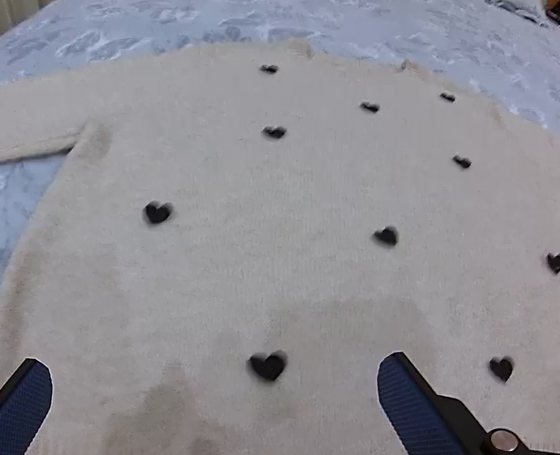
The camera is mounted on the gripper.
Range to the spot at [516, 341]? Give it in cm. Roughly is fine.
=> 19 centimetres
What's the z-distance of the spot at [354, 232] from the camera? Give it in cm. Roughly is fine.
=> 23 centimetres
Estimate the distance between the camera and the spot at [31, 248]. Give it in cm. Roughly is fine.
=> 19 centimetres
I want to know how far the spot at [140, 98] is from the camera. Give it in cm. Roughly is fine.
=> 32 centimetres
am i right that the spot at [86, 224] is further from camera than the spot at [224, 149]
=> No
